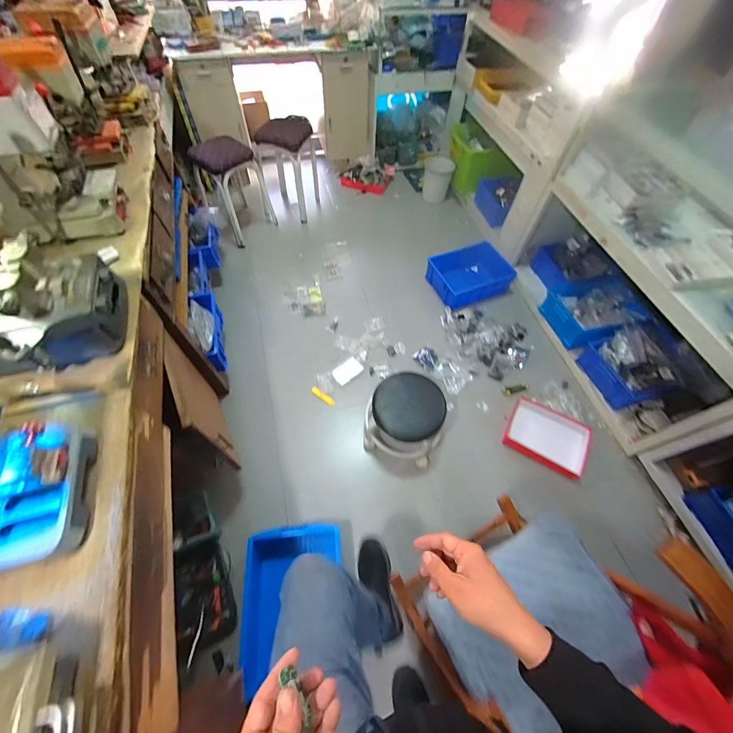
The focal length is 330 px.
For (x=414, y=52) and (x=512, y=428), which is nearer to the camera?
(x=512, y=428)

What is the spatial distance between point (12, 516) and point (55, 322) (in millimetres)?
341

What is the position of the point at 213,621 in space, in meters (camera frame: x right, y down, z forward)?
(-0.484, 0.807, 1.040)

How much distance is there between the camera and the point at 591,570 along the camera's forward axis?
86.5cm

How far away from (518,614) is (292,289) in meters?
1.716

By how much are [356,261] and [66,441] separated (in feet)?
5.234

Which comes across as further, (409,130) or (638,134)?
(409,130)

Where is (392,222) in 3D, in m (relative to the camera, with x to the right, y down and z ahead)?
(0.186, -1.011, 2.316)

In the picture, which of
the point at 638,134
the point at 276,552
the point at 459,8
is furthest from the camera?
the point at 459,8

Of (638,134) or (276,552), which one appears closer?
(276,552)

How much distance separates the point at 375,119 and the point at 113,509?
249.8 cm

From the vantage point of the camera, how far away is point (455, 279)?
72.62 inches

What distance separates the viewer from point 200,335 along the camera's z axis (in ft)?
4.153

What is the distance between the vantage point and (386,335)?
168.9 cm

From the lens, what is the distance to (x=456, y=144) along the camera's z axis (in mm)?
2013

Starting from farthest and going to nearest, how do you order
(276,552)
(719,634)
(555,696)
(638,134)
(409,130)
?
(409,130), (638,134), (276,552), (719,634), (555,696)

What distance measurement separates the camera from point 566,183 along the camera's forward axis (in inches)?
57.24

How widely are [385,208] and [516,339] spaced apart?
1.302 m

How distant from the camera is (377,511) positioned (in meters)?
1.279

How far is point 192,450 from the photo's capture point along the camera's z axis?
1132 mm

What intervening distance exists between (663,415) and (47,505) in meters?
1.975

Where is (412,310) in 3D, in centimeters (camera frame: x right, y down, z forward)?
(24.3, -30.1, 175.6)

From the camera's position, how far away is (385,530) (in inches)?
49.22
